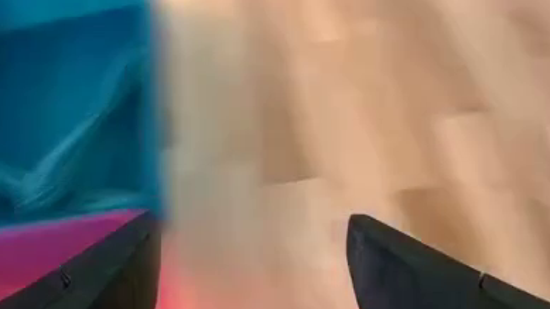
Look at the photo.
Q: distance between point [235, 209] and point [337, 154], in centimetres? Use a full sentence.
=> The segment joining point [235, 209] and point [337, 154] has a length of 7.9 cm.
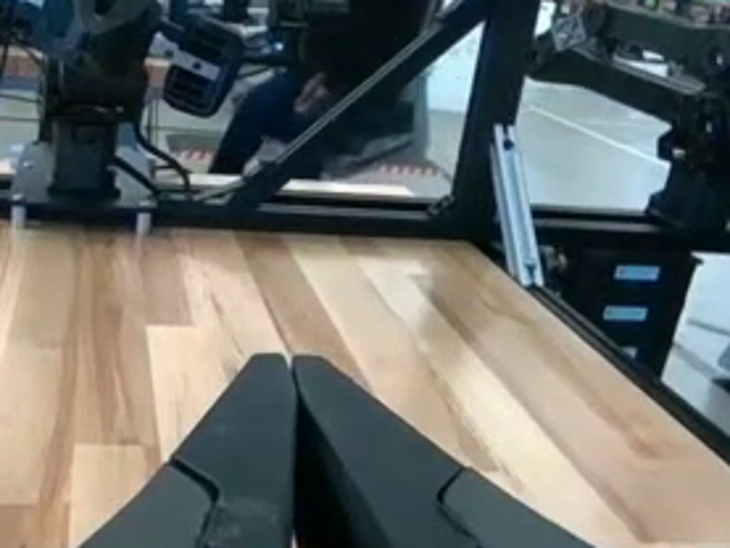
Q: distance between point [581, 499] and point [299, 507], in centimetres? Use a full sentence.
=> The segment joining point [581, 499] and point [299, 507] has a length of 39.6 cm.
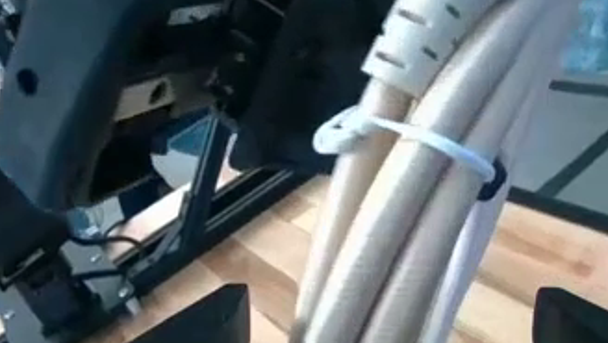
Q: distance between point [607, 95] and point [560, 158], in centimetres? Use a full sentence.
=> The segment joining point [607, 95] and point [560, 158] has a length of 47.9 cm.
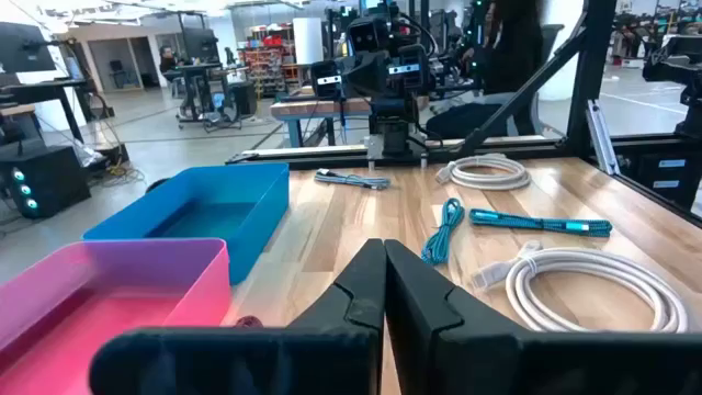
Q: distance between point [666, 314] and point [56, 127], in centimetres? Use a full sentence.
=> The segment joining point [666, 314] and point [56, 127] has a length of 449.9 cm.
